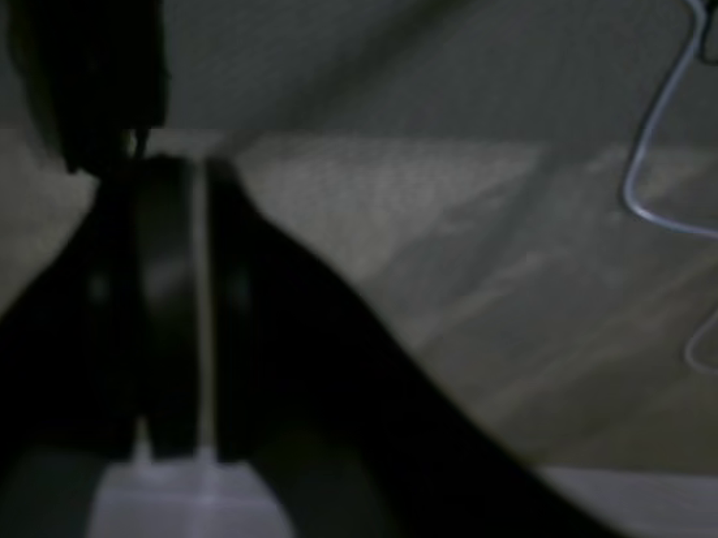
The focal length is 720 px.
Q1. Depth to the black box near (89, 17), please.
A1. 59.3 cm

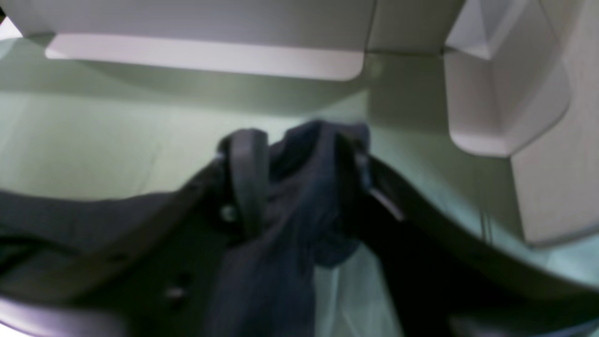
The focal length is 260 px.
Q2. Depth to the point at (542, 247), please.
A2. 23.3 cm

